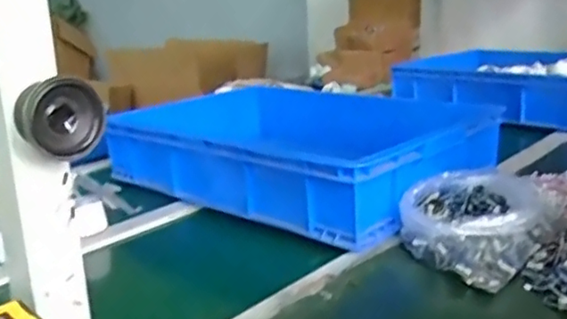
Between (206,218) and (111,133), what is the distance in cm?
27.5

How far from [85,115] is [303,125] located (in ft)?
2.904

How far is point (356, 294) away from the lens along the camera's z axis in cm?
66.2

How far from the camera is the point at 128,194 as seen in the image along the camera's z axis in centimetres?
109.4

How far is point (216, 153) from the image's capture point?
0.889 metres

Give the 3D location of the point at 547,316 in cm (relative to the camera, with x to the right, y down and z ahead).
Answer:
(27.5, 16.4, 62.5)

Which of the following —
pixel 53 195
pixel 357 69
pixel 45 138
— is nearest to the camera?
pixel 45 138

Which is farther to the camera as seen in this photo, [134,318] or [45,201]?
[134,318]

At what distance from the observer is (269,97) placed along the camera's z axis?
4.447ft

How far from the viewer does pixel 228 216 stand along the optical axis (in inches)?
35.72

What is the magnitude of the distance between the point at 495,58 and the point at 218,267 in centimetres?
116.5

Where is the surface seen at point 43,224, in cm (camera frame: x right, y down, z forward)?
(-16.8, 4.6, 41.9)

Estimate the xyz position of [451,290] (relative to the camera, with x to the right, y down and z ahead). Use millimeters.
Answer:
(193, 150, 689)

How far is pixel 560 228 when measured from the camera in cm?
78.4

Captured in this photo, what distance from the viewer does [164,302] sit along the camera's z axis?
0.936 meters

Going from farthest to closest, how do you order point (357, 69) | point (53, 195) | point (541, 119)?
point (357, 69) → point (541, 119) → point (53, 195)

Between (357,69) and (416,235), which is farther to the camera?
(357,69)

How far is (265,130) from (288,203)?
53.7 centimetres

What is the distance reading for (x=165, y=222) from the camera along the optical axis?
935mm

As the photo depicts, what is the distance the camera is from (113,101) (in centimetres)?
270.6

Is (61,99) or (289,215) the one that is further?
(289,215)

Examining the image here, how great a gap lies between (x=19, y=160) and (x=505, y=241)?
1.823 feet

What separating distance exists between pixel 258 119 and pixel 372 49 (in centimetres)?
94.6
